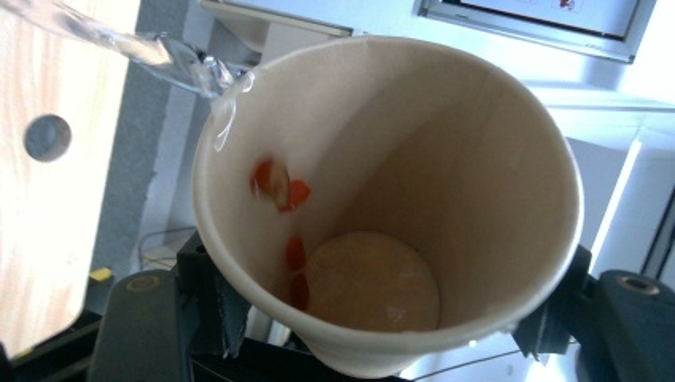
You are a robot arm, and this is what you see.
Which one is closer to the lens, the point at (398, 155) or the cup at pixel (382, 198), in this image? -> The point at (398, 155).
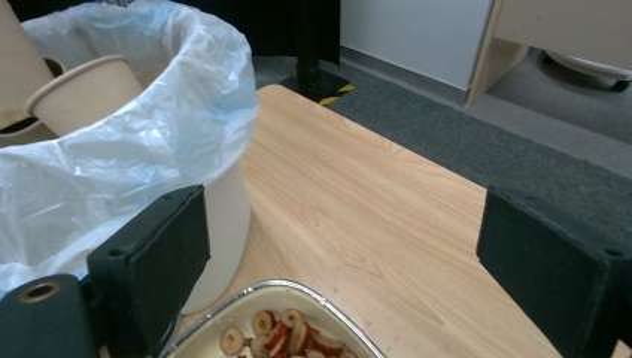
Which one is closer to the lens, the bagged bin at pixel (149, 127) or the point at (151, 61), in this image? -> The bagged bin at pixel (149, 127).
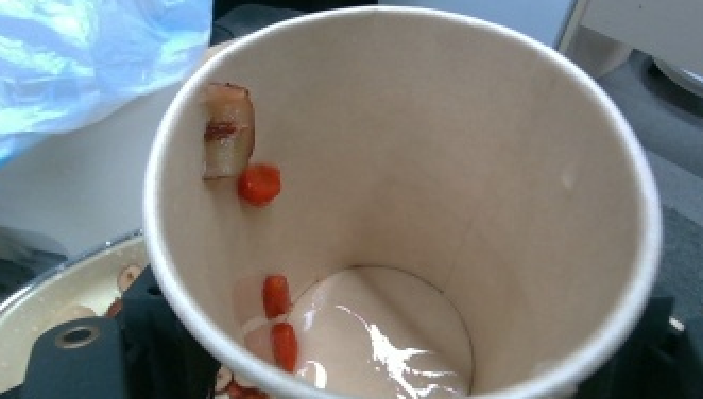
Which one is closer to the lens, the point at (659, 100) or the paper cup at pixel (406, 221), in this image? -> The paper cup at pixel (406, 221).
